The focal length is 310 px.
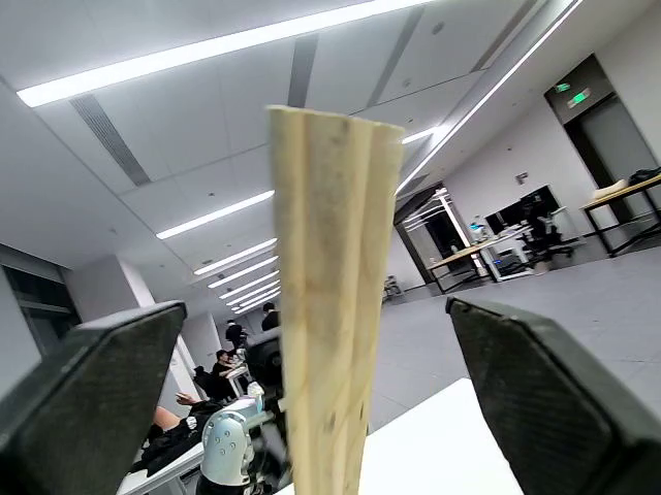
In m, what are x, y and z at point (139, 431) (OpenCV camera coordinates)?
(-0.042, 0.035, 0.071)

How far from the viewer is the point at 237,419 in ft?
1.09

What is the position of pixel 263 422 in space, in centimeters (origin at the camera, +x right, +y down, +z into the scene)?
(-5.9, 14.4, 30.8)

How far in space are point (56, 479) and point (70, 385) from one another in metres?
0.01

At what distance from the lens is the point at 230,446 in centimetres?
33.0

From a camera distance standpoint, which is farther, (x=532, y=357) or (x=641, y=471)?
(x=532, y=357)

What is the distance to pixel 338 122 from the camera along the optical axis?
61 mm

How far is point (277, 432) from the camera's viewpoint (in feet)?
0.98

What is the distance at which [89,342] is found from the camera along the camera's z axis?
64 millimetres

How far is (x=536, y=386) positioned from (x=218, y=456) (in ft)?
1.18

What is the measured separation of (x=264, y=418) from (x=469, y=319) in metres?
0.27

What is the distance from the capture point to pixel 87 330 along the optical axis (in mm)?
68

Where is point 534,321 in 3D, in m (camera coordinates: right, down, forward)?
(0.044, 0.010, 0.066)

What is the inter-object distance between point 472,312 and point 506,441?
0.098 feet

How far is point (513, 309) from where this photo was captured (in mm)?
73

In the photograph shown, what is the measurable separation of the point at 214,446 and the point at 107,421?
0.33 meters

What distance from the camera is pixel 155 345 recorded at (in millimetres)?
76

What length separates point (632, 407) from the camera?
0.150ft
